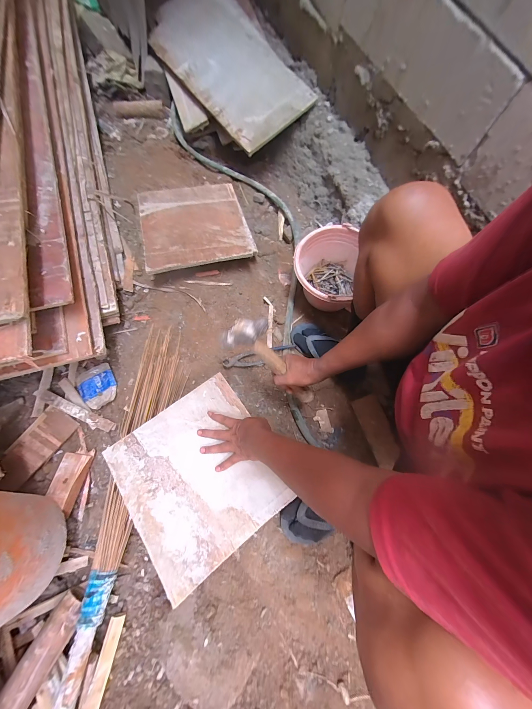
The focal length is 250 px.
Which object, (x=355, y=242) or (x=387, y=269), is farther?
(x=355, y=242)

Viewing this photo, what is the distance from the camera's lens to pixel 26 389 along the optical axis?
2.269 feet

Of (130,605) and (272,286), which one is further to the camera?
(272,286)

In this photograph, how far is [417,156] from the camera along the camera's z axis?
2.293 feet

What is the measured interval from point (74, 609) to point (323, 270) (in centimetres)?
105.2

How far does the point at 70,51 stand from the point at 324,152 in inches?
44.94

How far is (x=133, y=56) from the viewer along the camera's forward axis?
1.347 metres

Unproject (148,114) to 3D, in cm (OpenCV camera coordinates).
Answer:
(-57.1, -116.6, 122.4)

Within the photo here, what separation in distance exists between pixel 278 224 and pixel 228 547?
1.044m

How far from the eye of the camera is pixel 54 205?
628 millimetres

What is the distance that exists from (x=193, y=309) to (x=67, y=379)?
0.399 m

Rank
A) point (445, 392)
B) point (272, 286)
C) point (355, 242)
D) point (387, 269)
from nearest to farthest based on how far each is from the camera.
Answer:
point (445, 392) < point (387, 269) < point (355, 242) < point (272, 286)

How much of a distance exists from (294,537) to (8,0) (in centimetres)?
166.3

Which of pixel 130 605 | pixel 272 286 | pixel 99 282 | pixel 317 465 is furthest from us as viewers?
pixel 272 286

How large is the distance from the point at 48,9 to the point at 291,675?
2229 millimetres

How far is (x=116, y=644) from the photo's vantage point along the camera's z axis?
53.3cm

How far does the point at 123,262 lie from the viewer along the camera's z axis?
83.7cm

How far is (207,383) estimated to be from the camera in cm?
61.0

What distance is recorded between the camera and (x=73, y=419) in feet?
2.200

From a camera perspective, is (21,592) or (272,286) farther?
(272,286)

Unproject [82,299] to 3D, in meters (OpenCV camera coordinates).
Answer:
(-0.457, -0.137, 0.630)

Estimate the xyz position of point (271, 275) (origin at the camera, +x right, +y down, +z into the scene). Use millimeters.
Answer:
(21, -286, 915)

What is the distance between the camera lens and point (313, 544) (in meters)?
0.624
